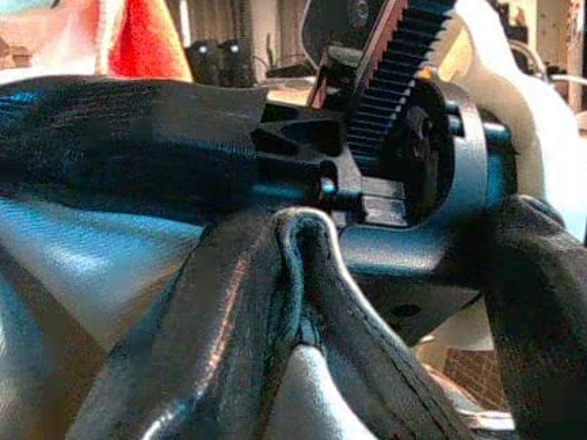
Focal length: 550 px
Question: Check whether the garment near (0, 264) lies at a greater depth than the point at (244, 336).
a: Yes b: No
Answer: a: Yes

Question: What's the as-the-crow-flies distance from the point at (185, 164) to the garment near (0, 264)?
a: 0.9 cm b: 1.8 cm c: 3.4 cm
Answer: c: 3.4 cm

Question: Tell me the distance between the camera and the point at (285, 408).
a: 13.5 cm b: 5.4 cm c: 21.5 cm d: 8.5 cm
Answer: d: 8.5 cm

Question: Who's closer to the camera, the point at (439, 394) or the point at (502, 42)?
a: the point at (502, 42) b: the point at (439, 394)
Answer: b: the point at (439, 394)

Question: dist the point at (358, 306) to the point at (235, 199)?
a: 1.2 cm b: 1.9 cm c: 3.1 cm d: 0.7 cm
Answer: c: 3.1 cm

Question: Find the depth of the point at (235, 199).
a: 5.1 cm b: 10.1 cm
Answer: b: 10.1 cm

